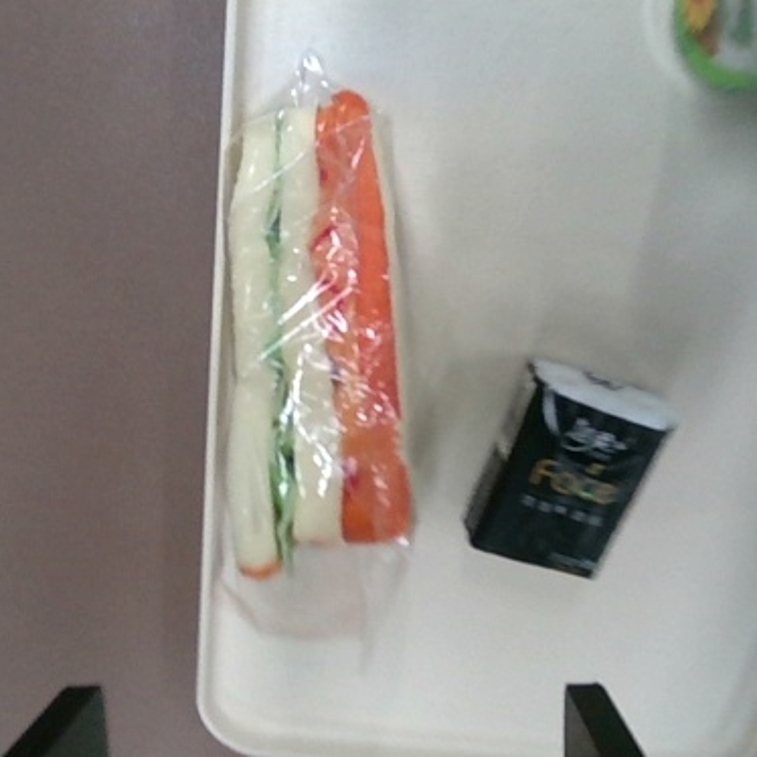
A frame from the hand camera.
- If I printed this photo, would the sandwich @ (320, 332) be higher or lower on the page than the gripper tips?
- The sandwich @ (320, 332) is higher in the photo.
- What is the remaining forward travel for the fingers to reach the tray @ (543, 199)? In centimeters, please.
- The tray @ (543, 199): 13.0 cm.
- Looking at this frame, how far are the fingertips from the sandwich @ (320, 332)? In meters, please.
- That's about 0.105 m.
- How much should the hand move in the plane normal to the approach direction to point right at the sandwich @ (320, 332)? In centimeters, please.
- The alignment correction needed for the sandwich @ (320, 332) in the end effector's frame is 1.1 cm to the left and 7.0 cm up.
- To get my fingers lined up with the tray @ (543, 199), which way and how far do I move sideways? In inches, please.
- Roughly 2.4 in to the right for the tray @ (543, 199).
